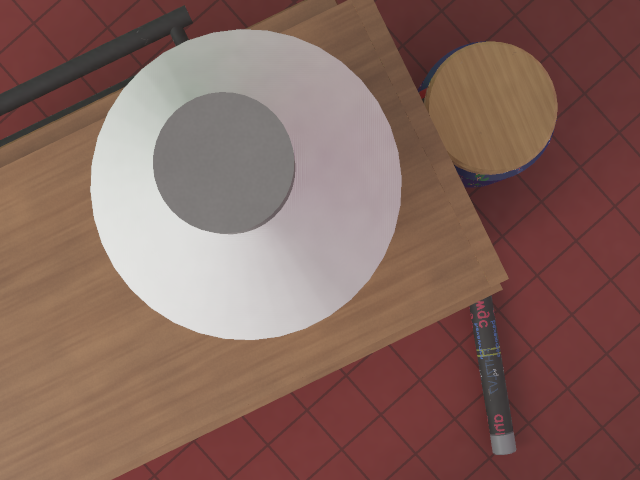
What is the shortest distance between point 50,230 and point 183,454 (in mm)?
273

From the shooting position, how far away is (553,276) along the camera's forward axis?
0.770 metres

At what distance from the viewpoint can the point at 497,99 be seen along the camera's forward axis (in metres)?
0.671

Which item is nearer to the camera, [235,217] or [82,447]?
[235,217]

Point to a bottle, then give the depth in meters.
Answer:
[245, 183], 0.235 meters

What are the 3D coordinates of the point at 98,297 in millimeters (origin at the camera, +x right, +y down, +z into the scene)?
(-109, 28, 545)

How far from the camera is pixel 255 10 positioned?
77.0 centimetres

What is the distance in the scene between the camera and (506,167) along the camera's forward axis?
671 millimetres

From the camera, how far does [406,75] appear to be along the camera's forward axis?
54.6cm

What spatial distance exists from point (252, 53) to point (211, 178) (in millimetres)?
70

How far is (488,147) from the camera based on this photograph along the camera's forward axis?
671mm

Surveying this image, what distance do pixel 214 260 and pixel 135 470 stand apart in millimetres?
529

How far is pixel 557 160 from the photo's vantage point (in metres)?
0.770

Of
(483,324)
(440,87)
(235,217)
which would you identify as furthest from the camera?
(483,324)

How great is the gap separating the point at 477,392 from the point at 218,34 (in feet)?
1.657

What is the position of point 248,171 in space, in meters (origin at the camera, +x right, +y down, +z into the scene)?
(-0.015, -0.015, 0.235)

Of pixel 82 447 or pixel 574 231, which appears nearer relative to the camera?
pixel 82 447

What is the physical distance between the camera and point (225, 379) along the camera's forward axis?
1.788 ft
